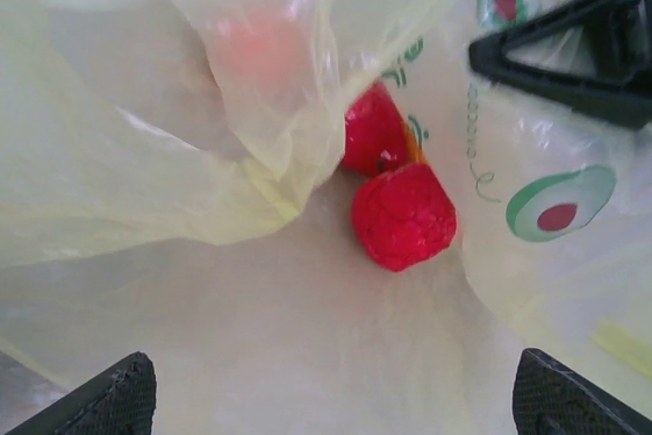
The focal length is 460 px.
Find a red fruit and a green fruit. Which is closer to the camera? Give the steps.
Red fruit: at (403, 215), depth ≈ 27.5 cm
Green fruit: at (571, 201), depth ≈ 20.8 cm
Compare the depths: 20.8 < 27.5
Closer to the camera: green fruit
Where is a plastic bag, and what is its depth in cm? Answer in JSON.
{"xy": [321, 361], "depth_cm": 26.6}
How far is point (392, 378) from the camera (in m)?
0.28
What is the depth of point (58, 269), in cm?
22.5
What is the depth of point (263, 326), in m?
0.26
